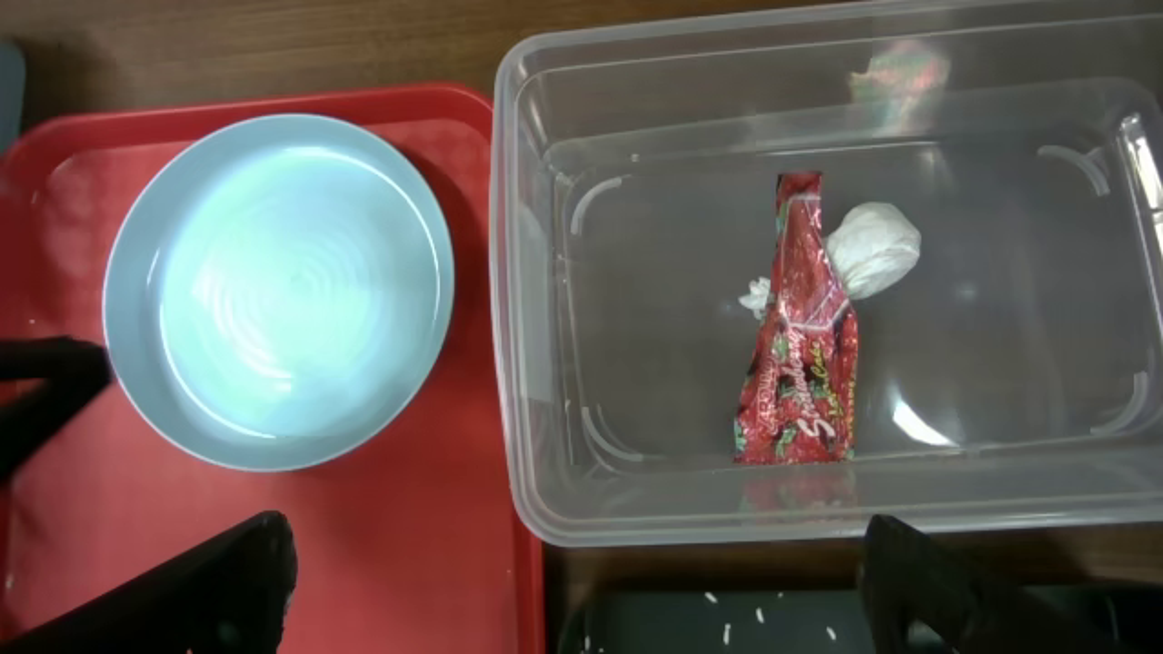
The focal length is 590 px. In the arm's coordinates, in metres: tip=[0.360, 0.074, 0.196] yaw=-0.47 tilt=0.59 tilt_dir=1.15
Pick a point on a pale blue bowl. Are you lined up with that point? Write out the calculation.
Pale blue bowl: at (277, 307)
Where the gripper would land: (591, 458)
Offset right in the picture ≈ -0.167 m
Offset up in the picture ≈ 0.078 m
Picture right, in the arm's axes = (cos(yaw), sin(yaw)) = (cos(-0.47), sin(-0.47)) = (0.892, -0.453)
Picture up, in the arm's axes = (-sin(yaw), cos(yaw)) = (0.453, 0.892)
Move = offset right × picture right + offset up × picture up = -0.167 × (0.892, -0.453) + 0.078 × (0.453, 0.892) = (-0.114, 0.145) m
Goal = tip + move = (0.360, 0.074) + (-0.114, 0.145) = (0.246, 0.219) m
Length of the move = √((-0.114)² + 0.145²) = 0.184 m
Lined up (within 0.02 m)? 0.184 ≥ 0.02, so no
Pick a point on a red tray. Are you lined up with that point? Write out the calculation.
Red tray: at (413, 542)
Where the gripper would land: (591, 458)
Offset right in the picture ≈ -0.089 m
Offset up in the picture ≈ -0.042 m
Picture right, in the arm's axes = (cos(yaw), sin(yaw)) = (cos(-0.47), sin(-0.47)) = (0.892, -0.453)
Picture up, in the arm's axes = (-sin(yaw), cos(yaw)) = (0.453, 0.892)
Move = offset right × picture right + offset up × picture up = -0.089 × (0.892, -0.453) + (-0.042) × (0.453, 0.892) = (-0.098, 0.003) m
Goal = tip + move = (0.360, 0.074) + (-0.098, 0.003) = (0.262, 0.077) m
Length of the move = √((-0.098)² + 0.003²) = 0.098 m
Lined up (within 0.02 m)? 0.098 ≥ 0.02, so no
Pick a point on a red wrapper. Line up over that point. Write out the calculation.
Red wrapper: at (793, 420)
Where the gripper would land: (591, 458)
Offset right in the picture ≈ 0.094 m
Offset up in the picture ≈ 0.018 m
Picture right, in the arm's axes = (cos(yaw), sin(yaw)) = (cos(-0.47), sin(-0.47)) = (0.892, -0.453)
Picture up, in the arm's axes = (-sin(yaw), cos(yaw)) = (0.453, 0.892)
Move = offset right × picture right + offset up × picture up = 0.094 × (0.892, -0.453) + 0.018 × (0.453, 0.892) = (0.092, -0.027) m
Goal = tip + move = (0.360, 0.074) + (0.092, -0.027) = (0.452, 0.047) m
Length of the move = √(0.092² + (-0.027)²) = 0.096 m
Lined up before the move (within 0.02 m)? 0.096 ≥ 0.02, so no
